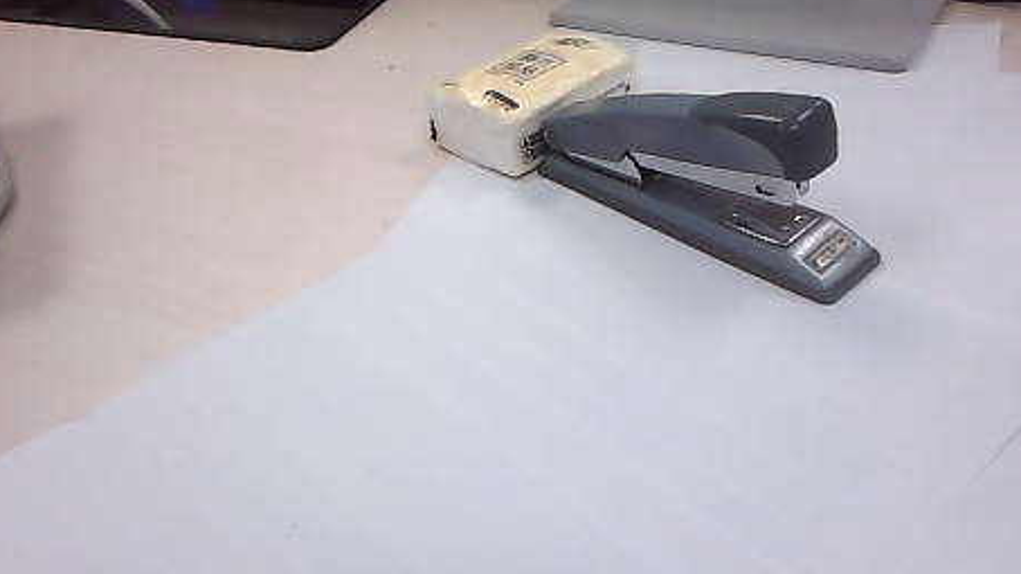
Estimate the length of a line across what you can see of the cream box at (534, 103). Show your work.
Real span: about 8.9 cm
Opposite edges: (444, 147), (631, 57)
Span in the image = sqrt((631 - 444)^2 + (147 - 57)^2) = 208 px
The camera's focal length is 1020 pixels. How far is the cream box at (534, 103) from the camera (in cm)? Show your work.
Distance from the camera = focal length * real span / span in the image = 1020 * 8.9 / 208 = 43.6 cm
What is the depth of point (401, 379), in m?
0.326
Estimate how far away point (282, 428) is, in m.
0.314
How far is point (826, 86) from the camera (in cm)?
46.1
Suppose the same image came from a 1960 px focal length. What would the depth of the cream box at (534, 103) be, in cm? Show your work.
Distance from the camera = focal length * real span / span in the image = 1960 * 8.9 / 208 = 83.9 cm
